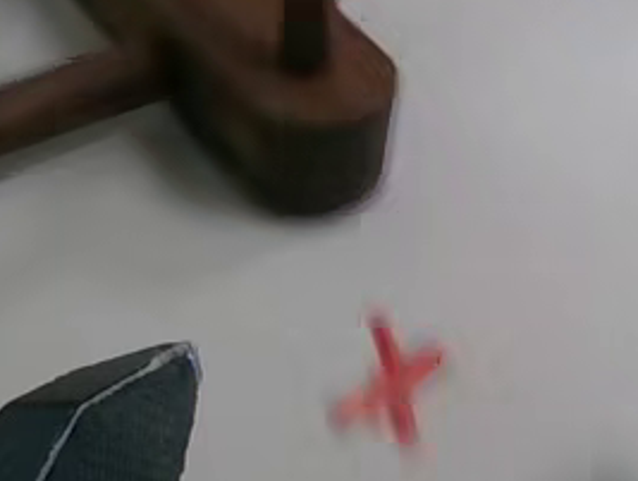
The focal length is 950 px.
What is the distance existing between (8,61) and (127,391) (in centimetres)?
9.5

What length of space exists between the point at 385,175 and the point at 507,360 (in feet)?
0.126

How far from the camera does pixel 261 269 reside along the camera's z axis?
0.454 feet

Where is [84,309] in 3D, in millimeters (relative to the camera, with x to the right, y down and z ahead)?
(-31, 9, 131)

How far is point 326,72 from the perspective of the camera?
0.141 meters

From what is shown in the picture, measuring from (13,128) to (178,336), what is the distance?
43 mm

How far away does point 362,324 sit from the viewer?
0.133 m

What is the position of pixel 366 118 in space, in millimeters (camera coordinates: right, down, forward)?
(7, -17, 137)

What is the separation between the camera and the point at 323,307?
13.4cm

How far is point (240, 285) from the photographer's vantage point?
136mm

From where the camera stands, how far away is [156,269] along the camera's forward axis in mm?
137

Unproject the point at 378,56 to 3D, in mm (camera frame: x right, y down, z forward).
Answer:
(9, -28, 145)

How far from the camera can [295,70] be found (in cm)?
14.1

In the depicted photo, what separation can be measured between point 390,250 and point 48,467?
7.9 centimetres

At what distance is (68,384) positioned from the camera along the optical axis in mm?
87

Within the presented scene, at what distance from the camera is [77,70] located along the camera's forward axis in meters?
0.152
